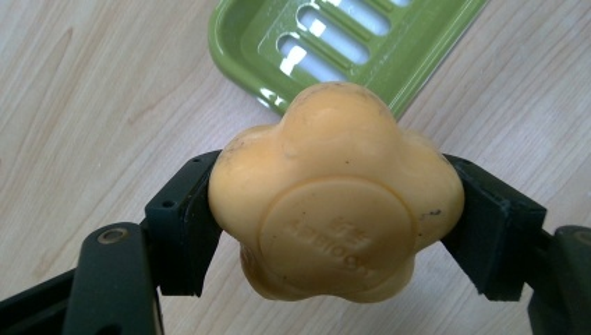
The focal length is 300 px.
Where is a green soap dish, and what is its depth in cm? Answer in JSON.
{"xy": [377, 43], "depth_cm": 15.2}
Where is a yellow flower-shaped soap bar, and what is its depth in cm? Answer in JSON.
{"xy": [338, 191], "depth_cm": 6.0}
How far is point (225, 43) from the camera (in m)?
0.13
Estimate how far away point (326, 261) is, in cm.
6.7
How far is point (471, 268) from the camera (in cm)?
7.3
